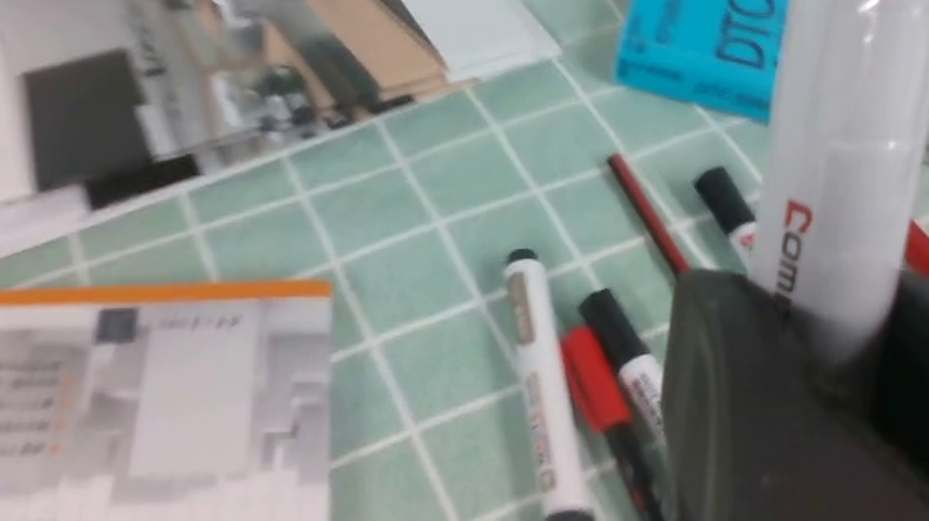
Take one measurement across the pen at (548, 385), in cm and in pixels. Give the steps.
Actual size ≈ 1.6 cm
Endpoints: (523, 391), (566, 382)
Size in pixels = √((566 − 523)² + (391 − 382)²) = 44 px
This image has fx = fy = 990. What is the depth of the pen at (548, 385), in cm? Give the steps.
Distance from the camera = focal length × actual size / size in pixels = 990 × 1.6 / 44 = 36.0 cm
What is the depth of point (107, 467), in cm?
34.0
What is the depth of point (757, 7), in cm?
46.7
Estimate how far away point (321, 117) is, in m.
0.45
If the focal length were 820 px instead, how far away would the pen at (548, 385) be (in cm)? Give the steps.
Distance from the camera = focal length × actual size / size in pixels = 820 × 1.6 / 44 = 29.8 cm
